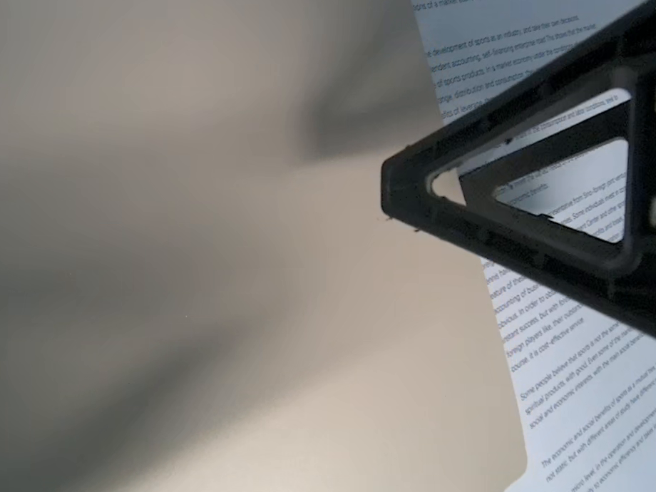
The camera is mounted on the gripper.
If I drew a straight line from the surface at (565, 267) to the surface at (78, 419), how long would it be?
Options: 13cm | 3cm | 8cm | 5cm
13cm
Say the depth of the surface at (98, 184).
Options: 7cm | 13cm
13cm
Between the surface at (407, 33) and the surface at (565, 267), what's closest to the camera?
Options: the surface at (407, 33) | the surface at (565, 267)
the surface at (565, 267)
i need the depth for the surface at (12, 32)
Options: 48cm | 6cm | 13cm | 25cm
13cm
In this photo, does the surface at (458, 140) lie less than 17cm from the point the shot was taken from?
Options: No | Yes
Yes
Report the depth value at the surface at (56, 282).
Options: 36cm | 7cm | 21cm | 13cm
13cm
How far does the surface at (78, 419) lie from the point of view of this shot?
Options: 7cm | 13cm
13cm
